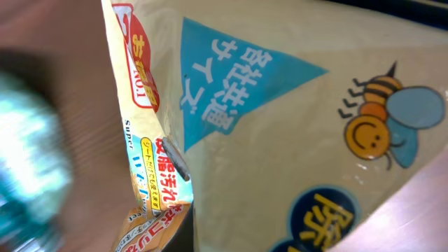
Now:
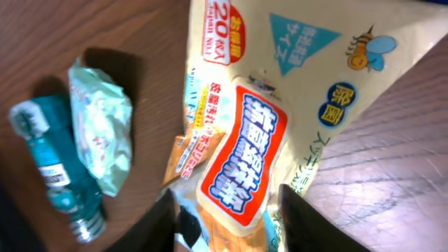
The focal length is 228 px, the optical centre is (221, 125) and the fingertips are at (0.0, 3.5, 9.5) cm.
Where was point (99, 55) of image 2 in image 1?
[5, 55]
